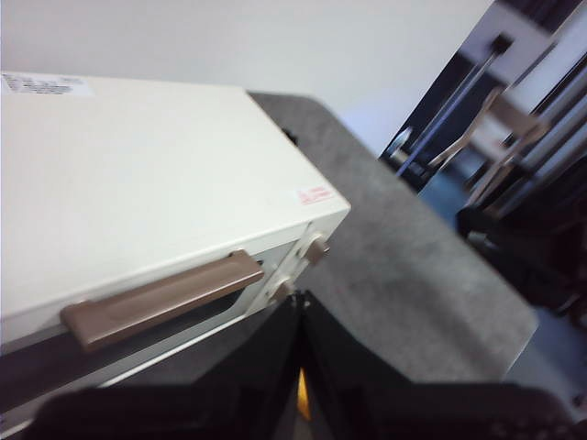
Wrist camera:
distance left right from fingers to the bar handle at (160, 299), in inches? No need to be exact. 3 to the left
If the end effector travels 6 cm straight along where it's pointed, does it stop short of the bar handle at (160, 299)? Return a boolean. True
